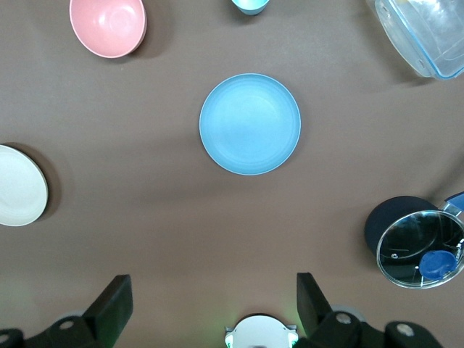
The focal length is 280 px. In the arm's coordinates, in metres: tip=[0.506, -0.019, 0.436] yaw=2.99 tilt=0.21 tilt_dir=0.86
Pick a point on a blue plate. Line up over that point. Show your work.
Blue plate: at (250, 121)
Going straight down, the gripper lands at: (249, 143)
Error right in the image ~ 0.001 m
Error up in the image ~ 0.045 m
Image right, in the arm's axes = (cos(yaw), sin(yaw)) = (cos(2.99), sin(2.99)) = (-0.989, 0.151)
Image up, in the arm's axes = (-sin(yaw), cos(yaw)) = (-0.151, -0.989)
Move = error right * image right + error up * image up = 0.001 * (-0.989, 0.151) + 0.045 * (-0.151, -0.989) = (-0.008, -0.044) m
Target = tip + move = (0.506, -0.019) + (-0.008, -0.044) = (0.498, -0.063) m
Length of the move = sqrt((-0.008)**2 + (-0.044)**2) = 0.045 m
Lined up before the move (within 0.02 m)? 0.045 >= 0.02, so no
